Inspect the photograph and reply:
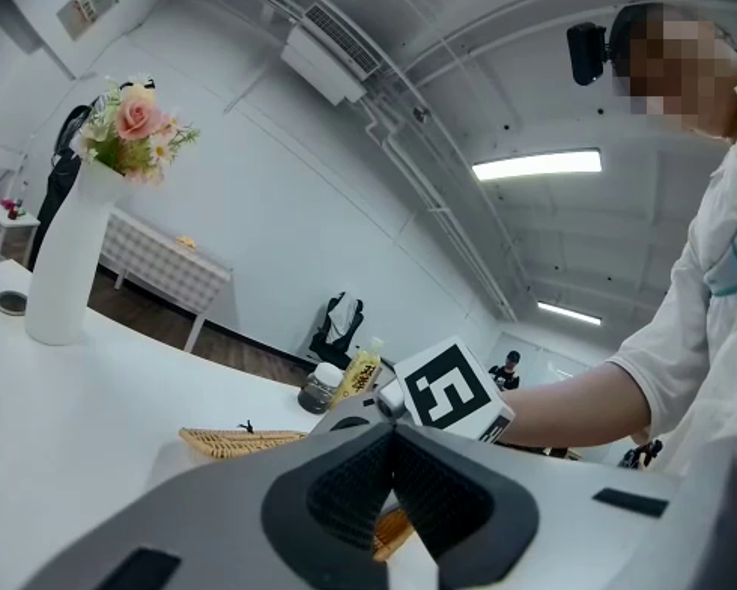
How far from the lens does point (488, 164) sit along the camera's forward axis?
1819 mm

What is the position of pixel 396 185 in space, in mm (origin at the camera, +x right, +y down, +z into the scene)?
(358, -1502, 2975)

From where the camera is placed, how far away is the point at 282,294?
2542mm

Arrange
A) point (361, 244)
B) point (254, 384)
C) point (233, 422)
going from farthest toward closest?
point (361, 244) → point (254, 384) → point (233, 422)

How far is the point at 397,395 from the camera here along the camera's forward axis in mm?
165

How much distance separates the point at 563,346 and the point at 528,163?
4172 mm

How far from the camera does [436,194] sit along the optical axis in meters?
2.642

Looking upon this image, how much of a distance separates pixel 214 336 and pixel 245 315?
1.324 feet

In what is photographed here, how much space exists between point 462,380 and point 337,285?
276.0 cm

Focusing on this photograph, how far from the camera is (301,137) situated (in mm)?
2263

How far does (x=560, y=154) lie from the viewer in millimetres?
1251

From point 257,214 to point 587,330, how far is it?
19.881 feet

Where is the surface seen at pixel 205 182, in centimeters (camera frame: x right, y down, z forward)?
(-159.7, -111.0, 190.7)

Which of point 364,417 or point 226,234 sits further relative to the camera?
point 226,234

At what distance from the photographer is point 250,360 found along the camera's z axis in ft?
6.959

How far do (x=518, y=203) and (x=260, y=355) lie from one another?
4.116 m

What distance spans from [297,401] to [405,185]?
319.4 centimetres

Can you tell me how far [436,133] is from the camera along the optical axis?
2423mm

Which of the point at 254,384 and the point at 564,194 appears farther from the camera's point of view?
the point at 564,194

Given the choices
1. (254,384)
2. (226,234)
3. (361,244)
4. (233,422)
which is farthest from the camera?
(361,244)

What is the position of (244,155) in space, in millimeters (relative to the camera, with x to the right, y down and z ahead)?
(-1270, -1420, 2030)

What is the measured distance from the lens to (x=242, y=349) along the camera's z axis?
2.238 m

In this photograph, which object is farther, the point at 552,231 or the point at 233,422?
the point at 552,231
